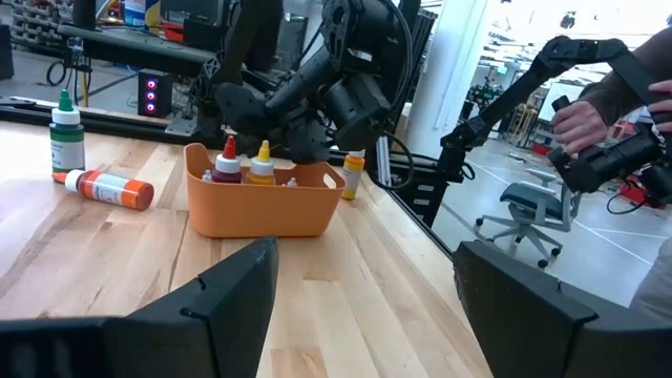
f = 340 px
If the gripper moves 60 cm in the direction it points, is it still short of the orange-labelled bottle near (124, 192), or not?
A. No
B. Yes
A. No
Could you work out how far sideways the hand has to go to line up with the orange-labelled bottle near (124, 192)?
A. 28.2 cm to the right
B. 28.2 cm to the left
B. 28.2 cm to the left
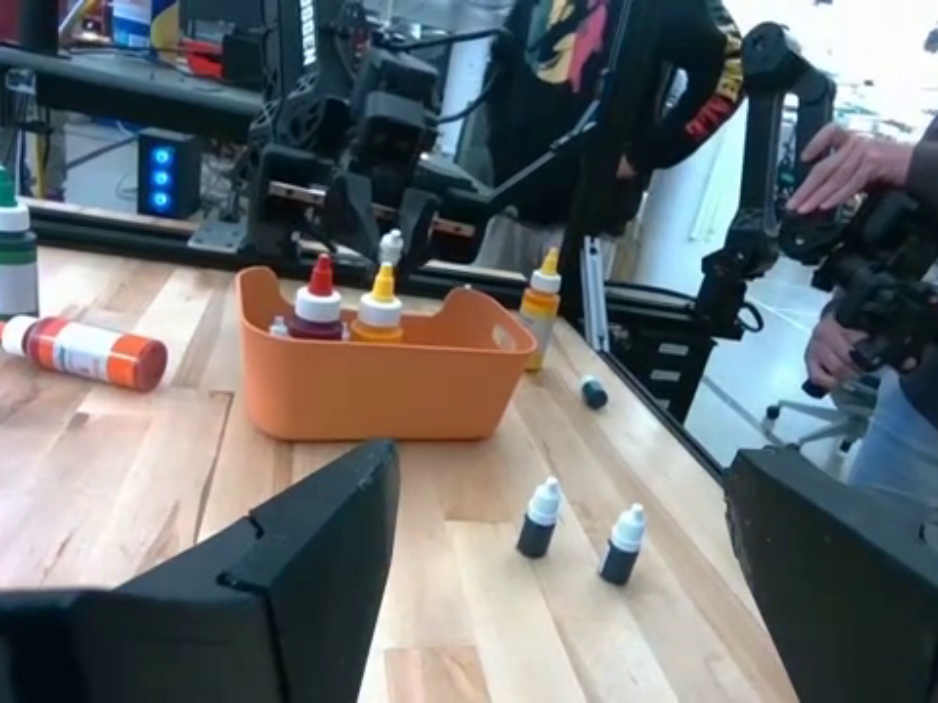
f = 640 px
If the gripper moves 18 cm in the direction it points, is it still short of the small food coloring bottle near (69, 348), or not?
A. No
B. Yes
B. Yes
Could you work out how far sideways the hand has to go to line up with the small food coloring bottle near (69, 348)?
A. 31.2 cm to the left
B. 31.2 cm to the right
A. 31.2 cm to the left
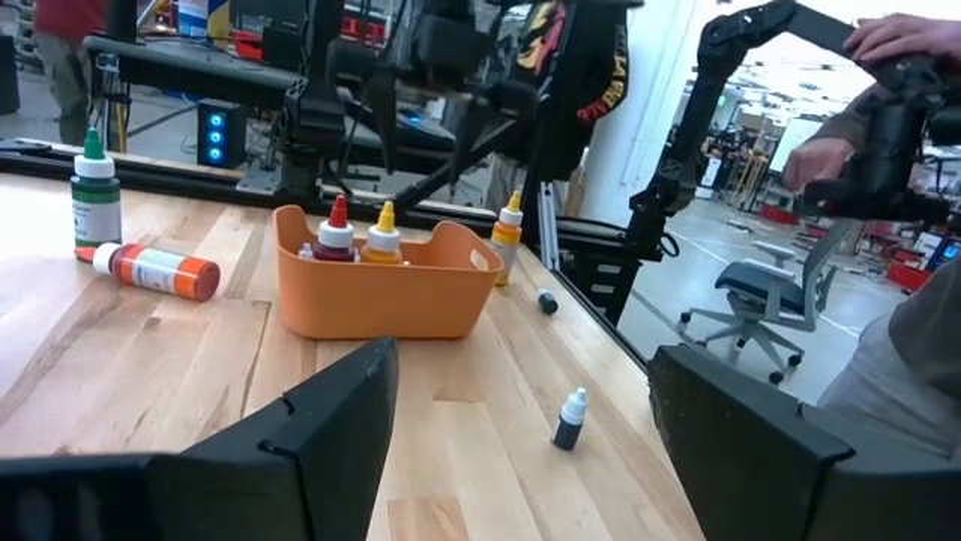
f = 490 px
If the gripper moves 16 cm in the direction it points, is it still short of the orange-labelled bottle near (147, 268), or not?
A. No
B. Yes
B. Yes
Could you work out how far sideways the hand has to go to line up with the orange-labelled bottle near (147, 268)?
A. 31.0 cm to the left
B. 31.0 cm to the right
A. 31.0 cm to the left
